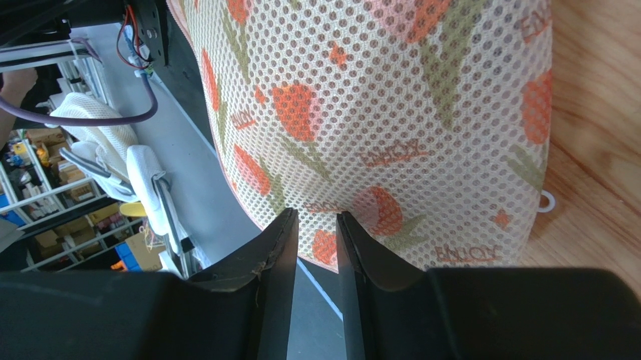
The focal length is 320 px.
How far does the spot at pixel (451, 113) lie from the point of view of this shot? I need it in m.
Around 0.091 metres.
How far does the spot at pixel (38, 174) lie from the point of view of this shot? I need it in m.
Around 3.818 metres.
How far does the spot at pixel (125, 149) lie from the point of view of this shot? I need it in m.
Around 0.637 metres.
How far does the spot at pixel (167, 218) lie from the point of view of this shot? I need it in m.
Around 0.589 metres.
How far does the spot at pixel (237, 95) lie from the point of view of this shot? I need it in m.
Around 0.130 metres.
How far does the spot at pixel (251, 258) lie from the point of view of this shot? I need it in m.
Around 0.088 metres.
